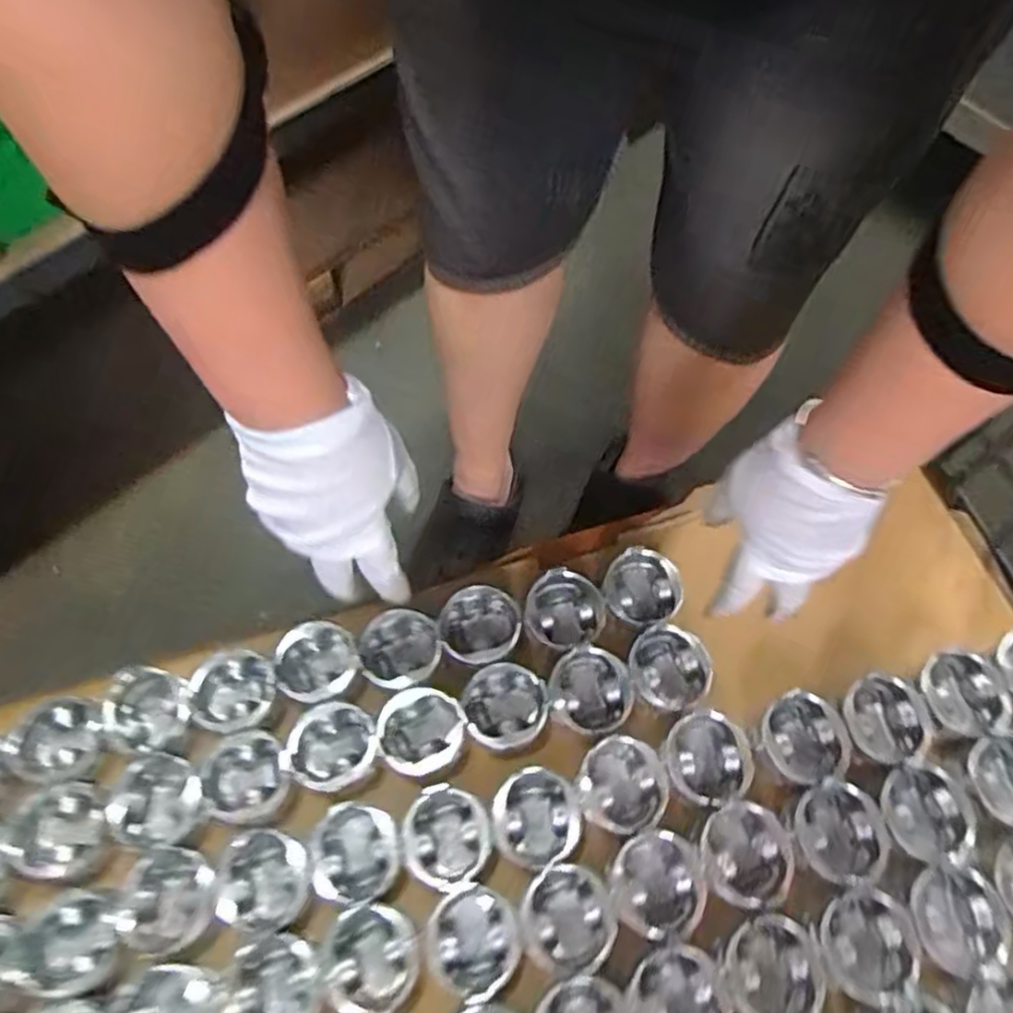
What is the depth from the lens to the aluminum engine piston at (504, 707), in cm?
62.6
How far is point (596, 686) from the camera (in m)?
0.594
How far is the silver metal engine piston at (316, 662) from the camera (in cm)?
64.9
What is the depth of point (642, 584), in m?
0.635
